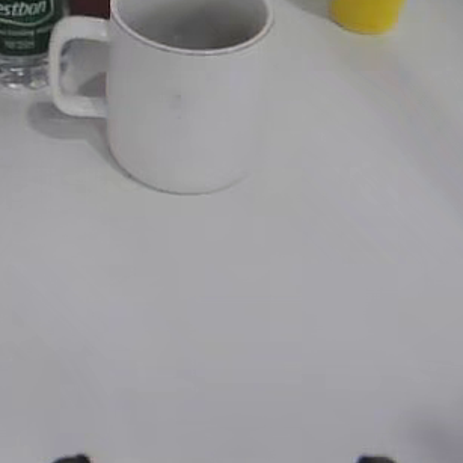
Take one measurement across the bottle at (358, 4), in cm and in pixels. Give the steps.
True size ≈ 4.7 cm
Endpoints: (332, 4), (401, 4)
Size in the image = 401 - 332 = 69 px
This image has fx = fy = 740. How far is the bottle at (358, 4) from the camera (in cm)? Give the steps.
Depth = focal length * true size / size in the image = 740 * 4.7 / 69 = 50.4 cm
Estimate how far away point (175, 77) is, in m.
0.355
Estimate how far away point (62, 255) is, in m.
0.375
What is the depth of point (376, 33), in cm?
52.2
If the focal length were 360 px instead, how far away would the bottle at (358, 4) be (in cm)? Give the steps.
Depth = focal length * true size / size in the image = 360 * 4.7 / 69 = 24.5 cm
